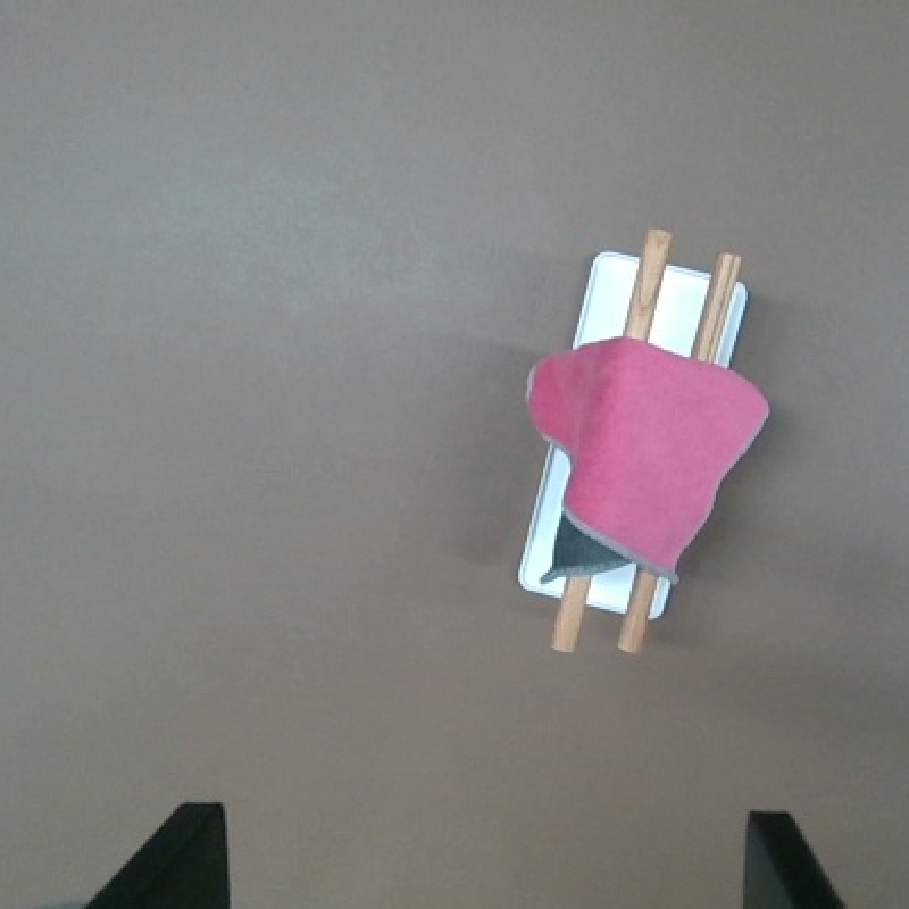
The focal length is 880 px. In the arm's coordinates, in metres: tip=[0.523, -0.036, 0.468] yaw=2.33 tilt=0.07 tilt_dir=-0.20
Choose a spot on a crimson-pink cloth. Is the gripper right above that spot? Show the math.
Crimson-pink cloth: pixel (651, 421)
Spot straight below the gripper: (565, 531)
Gap right in the picture ≈ 0.052 m
Gap up in the picture ≈ 0.078 m
Picture right, in the arm's axes = (cos(yaw), sin(yaw)) = (cos(2.33), sin(2.33)) = (-0.688, 0.725)
Picture up, in the arm's axes = (-sin(yaw), cos(yaw)) = (-0.725, -0.688)
Move = gap right * picture right + gap up * picture up = 0.052 * (-0.688, 0.725) + 0.078 * (-0.725, -0.688) = (-0.092, -0.016) m
Goal = tip + move = (0.523, -0.036) + (-0.092, -0.016) = (0.431, -0.052) m
Length of the move = sqrt((-0.092)^2 + (-0.016)^2) = 0.093 m
Lined up (within 0.02 m)? 0.093 >= 0.02, so no
